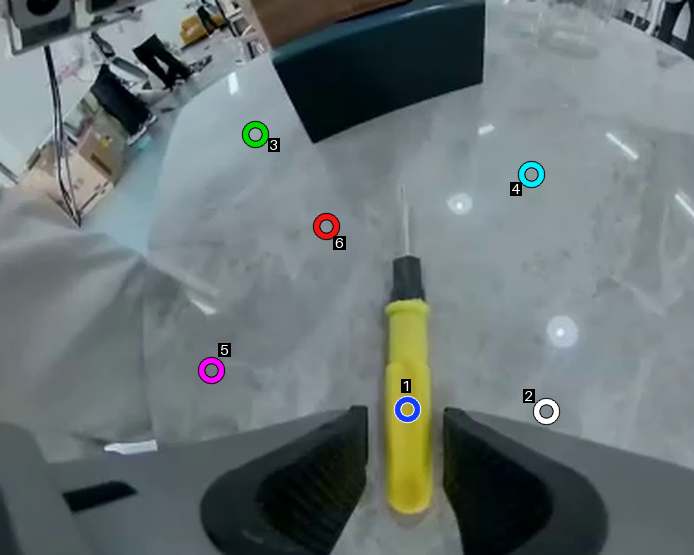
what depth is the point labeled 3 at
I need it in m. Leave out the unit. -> 0.236
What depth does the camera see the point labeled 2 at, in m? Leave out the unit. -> 0.092
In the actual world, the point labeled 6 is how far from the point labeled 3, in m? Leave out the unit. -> 0.142
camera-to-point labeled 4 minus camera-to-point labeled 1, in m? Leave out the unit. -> 0.020
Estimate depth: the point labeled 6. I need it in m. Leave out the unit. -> 0.164
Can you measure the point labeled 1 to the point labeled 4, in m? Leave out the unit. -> 0.150
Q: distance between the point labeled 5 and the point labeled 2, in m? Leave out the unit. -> 0.171
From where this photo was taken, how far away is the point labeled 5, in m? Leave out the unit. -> 0.151
